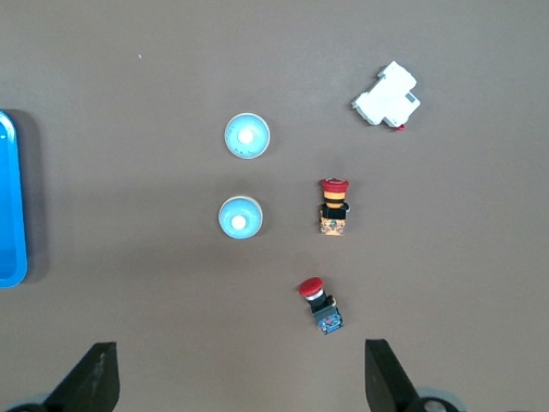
<question>Range to the spot at pixel (2, 247)? Round it.</question>
<answer>63 centimeters</answer>
<question>How far is the spot at pixel (208, 345) from the spot at pixel (32, 138)? Round it.</question>
<answer>41 centimeters</answer>
<question>Quick one: depth of the spot at pixel (150, 303)? Round it.</question>
<answer>65 centimeters</answer>
<question>Give the depth of the spot at pixel (170, 55) relative to the camera. Round it.</question>
<answer>58 centimeters</answer>
<question>Depth estimate for the spot at pixel (32, 138), please. Round it.</question>
<answer>61 centimeters</answer>
<question>how far away is the spot at pixel (208, 345) from the camera in this shot
Round it.</question>
<answer>66 centimeters</answer>
